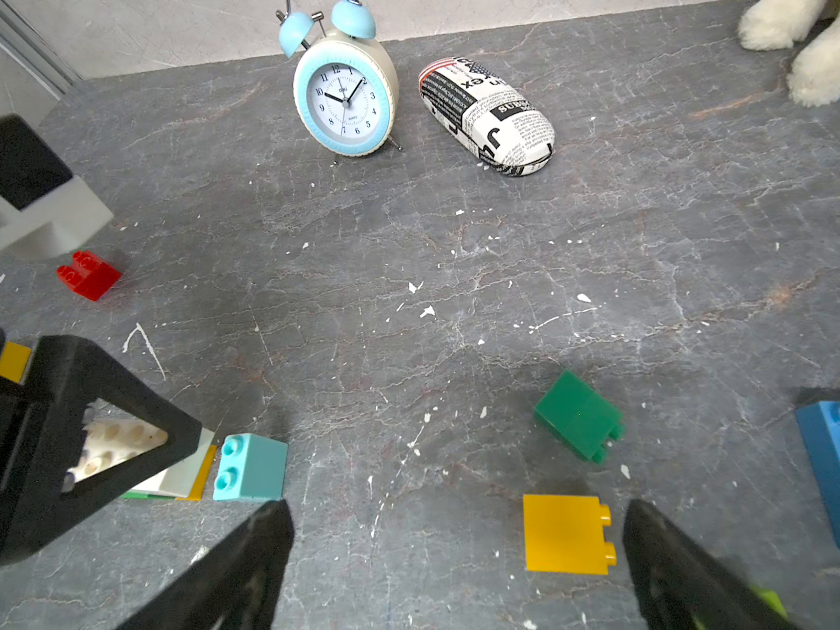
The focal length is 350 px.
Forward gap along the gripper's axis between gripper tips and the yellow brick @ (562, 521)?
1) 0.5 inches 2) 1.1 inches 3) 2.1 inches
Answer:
3
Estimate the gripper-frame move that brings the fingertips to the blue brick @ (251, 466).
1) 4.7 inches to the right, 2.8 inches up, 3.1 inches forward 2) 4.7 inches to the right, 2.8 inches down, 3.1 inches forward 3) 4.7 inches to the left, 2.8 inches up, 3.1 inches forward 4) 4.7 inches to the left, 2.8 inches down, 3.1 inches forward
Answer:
4
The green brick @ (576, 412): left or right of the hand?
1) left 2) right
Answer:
2
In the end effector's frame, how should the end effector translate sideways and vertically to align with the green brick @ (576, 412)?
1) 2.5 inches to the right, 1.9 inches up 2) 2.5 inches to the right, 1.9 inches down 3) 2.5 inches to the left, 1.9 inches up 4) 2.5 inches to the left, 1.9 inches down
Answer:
2
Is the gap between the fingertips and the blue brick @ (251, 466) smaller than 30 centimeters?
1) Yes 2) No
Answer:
1
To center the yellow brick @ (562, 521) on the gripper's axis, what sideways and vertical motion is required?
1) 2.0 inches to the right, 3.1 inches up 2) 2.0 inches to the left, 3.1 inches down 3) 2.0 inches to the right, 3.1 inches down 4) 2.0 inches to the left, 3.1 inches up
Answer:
3
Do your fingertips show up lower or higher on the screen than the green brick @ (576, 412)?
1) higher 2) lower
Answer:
2
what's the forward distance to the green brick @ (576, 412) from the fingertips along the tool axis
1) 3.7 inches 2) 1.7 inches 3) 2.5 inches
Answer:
1
